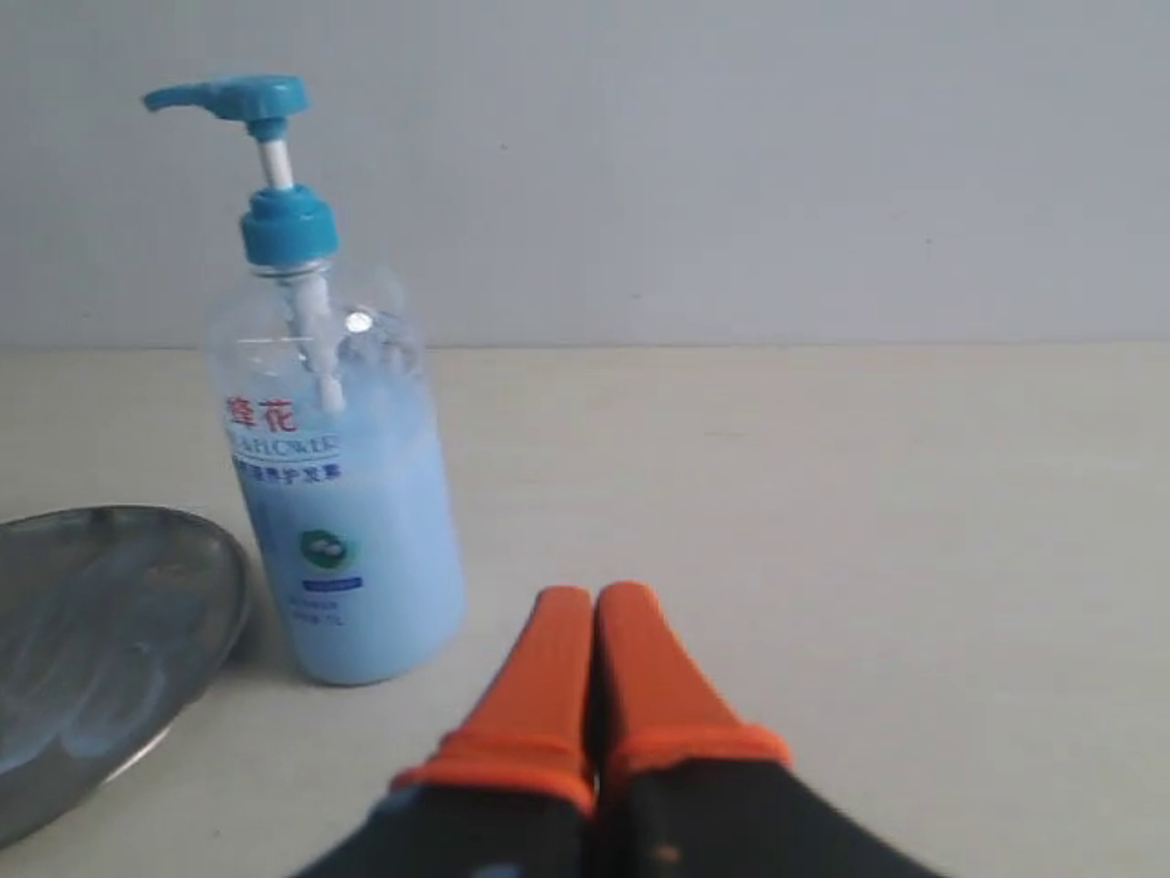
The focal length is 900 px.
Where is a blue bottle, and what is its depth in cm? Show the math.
Position in the image: (337, 533)
Edges: (246, 76), (395, 676)
Size in the image = √((395 - 246)² + (676 - 76)²) = 618 px
Physical size ≈ 25.7 cm
Distance from the camera = focal length · physical size / size in the image = 900 · 25.7 / 618 = 37.4 cm
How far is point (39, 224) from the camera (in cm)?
76.8
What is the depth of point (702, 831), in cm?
6.6
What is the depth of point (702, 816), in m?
0.068
